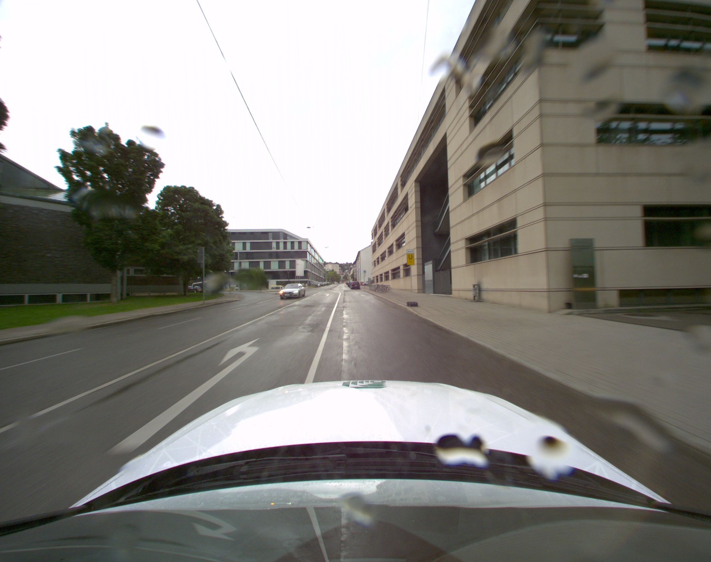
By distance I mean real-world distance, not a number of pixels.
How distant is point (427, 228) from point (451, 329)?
2566 cm

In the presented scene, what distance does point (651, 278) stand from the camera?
10.8 meters

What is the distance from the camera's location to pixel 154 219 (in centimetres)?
2213

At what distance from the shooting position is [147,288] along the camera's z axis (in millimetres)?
32599

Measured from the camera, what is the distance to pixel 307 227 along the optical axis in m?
29.3

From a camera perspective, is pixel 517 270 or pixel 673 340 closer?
pixel 673 340

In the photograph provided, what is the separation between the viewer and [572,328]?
7559 millimetres

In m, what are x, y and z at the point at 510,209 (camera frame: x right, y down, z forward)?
(7.25, -3.35, 12.84)

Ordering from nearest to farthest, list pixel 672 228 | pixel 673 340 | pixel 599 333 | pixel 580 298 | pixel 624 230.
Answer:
pixel 673 340 < pixel 599 333 < pixel 580 298 < pixel 624 230 < pixel 672 228

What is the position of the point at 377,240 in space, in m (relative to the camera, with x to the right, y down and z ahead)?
(4.18, -9.26, 64.48)

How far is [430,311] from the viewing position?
40.3 ft

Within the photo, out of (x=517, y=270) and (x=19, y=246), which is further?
(x=19, y=246)

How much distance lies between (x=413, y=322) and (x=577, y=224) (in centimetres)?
780

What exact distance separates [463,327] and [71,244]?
106ft

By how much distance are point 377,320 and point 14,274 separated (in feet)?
97.1

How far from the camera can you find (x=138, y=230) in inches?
839

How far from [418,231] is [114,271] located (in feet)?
90.4

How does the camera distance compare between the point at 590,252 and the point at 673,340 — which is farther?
the point at 590,252

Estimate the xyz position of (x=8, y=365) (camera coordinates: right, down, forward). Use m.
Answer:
(-7.71, 1.87, 5.83)

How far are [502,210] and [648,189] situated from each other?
5275 mm

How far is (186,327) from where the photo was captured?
10190mm

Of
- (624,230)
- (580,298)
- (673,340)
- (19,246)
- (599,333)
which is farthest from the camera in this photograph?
(19,246)

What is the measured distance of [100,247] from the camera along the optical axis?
19456 millimetres
